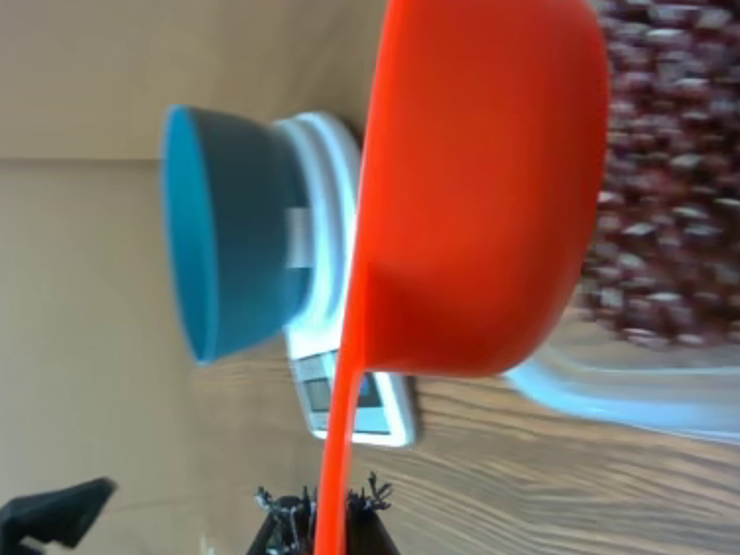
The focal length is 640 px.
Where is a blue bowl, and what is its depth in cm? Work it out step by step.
Pixel: (233, 184)
Edge pixels: (226, 115), (249, 346)
Span in pixels = √((249 − 226)² + (346 − 115)²) = 232 px
Actual span ≈ 13.6 cm
Distance from the camera = focal length × actual span ÷ span in pixels = 640 × 13.6 ÷ 232 = 37.5 cm
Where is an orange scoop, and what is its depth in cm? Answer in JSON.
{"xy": [487, 126], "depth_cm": 8.5}
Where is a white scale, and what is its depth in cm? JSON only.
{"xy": [325, 223], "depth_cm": 36.7}
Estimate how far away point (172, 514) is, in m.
1.13
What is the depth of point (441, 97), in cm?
8.4
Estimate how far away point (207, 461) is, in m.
1.06
